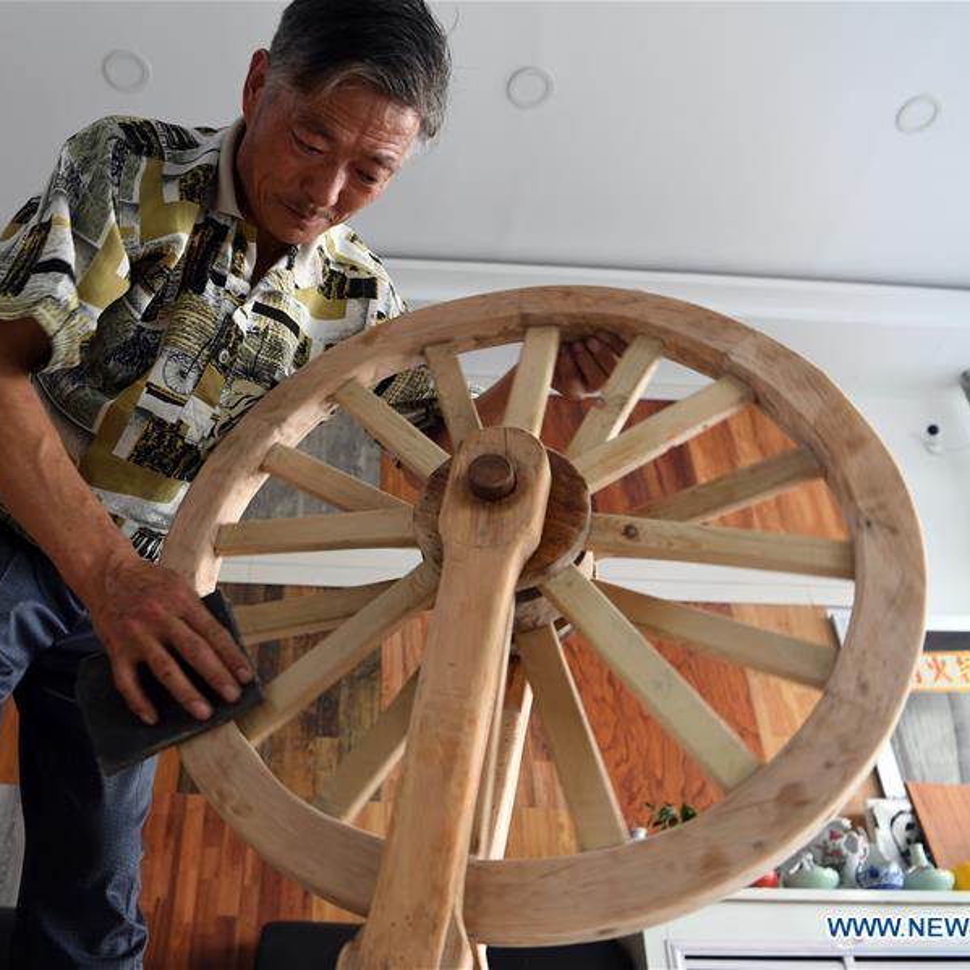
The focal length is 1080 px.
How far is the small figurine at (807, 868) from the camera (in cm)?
264.8
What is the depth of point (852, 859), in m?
2.748
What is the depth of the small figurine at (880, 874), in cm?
268.6
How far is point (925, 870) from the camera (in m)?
2.697
